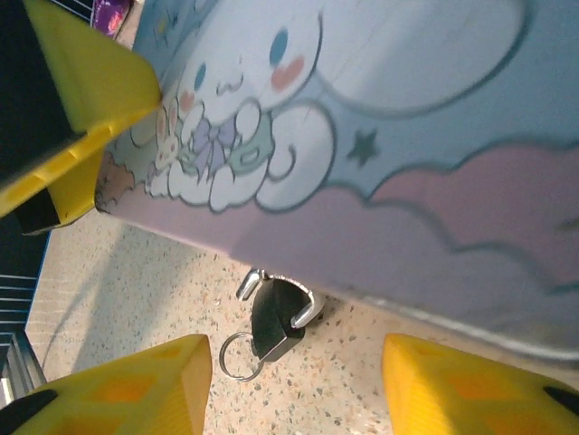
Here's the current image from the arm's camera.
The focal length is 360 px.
Quick one: depth of the padlock at (x=280, y=299)?
A. 13.5 centimetres B. 6.8 centimetres
A.
